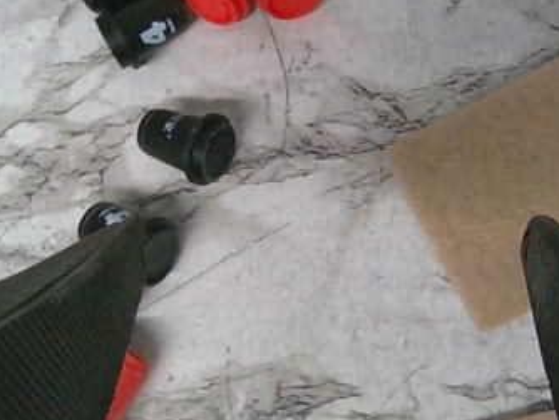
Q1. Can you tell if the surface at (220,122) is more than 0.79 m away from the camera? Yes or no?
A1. no

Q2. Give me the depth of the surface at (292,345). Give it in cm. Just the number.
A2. 31.8

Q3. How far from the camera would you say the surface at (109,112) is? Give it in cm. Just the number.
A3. 36.6

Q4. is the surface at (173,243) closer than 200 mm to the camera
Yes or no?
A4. no

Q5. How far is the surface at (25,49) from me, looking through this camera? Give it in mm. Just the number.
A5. 386

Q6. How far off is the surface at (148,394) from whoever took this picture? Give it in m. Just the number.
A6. 0.327

